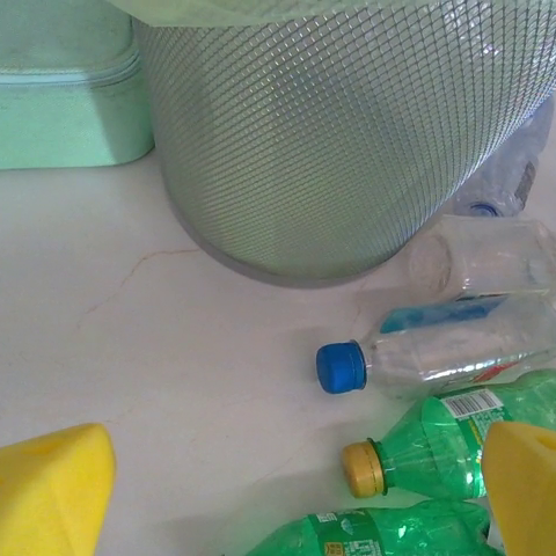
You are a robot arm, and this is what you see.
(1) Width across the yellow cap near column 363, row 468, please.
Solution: About 2 cm across.
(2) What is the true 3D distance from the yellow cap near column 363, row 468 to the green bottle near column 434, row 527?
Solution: Around 5 cm, point to point.
